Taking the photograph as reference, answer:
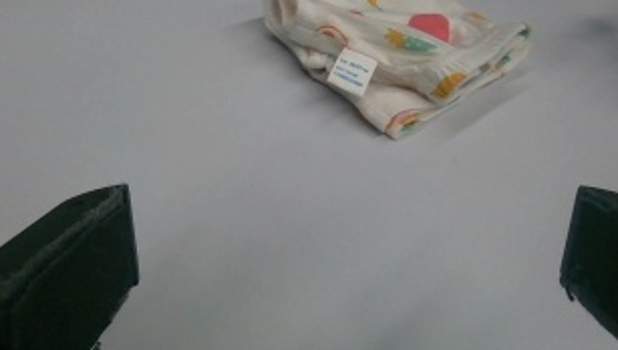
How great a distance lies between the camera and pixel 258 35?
287 millimetres

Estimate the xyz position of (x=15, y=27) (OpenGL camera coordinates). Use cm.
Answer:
(-17.2, 8.7, -25.4)

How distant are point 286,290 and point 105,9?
0.750 ft

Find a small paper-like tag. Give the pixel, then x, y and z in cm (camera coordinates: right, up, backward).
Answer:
(351, 71), at (2.2, 5.5, -23.2)

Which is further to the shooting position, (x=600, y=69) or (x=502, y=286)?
(x=600, y=69)

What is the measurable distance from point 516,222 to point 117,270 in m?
0.184

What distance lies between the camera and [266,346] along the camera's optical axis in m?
0.148

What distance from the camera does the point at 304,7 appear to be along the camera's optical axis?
248 millimetres

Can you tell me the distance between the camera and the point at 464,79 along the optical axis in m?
0.236

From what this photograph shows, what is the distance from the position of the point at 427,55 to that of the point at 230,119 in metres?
0.113

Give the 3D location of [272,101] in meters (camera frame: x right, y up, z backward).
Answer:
(-0.020, 0.040, -0.240)

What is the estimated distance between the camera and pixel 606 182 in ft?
0.789

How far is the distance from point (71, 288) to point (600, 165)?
27.6 cm

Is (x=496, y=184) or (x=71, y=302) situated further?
(x=496, y=184)

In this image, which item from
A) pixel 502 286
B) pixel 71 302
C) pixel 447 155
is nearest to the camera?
pixel 71 302

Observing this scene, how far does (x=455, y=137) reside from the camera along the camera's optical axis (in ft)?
0.796

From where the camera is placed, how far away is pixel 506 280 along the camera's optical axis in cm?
18.4

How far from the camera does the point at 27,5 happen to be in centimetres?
27.1
